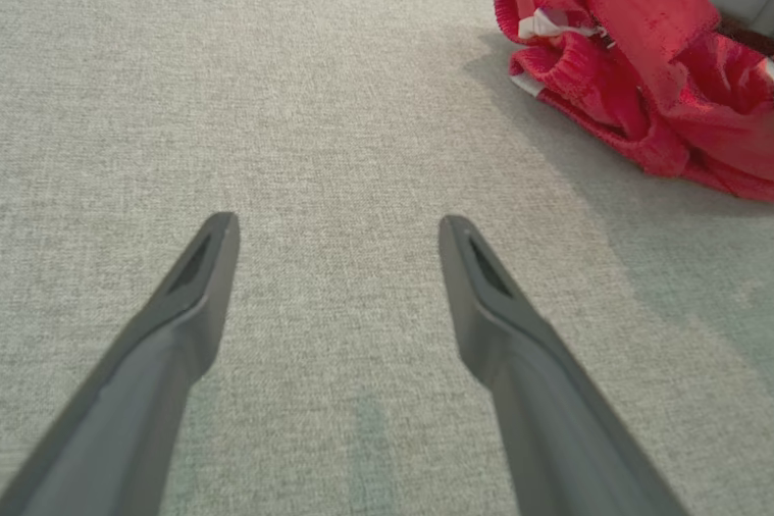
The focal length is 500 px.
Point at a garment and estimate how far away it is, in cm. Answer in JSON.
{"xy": [663, 86], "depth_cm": 19.7}
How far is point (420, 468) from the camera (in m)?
0.14
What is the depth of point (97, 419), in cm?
6.3
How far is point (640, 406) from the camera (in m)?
0.16
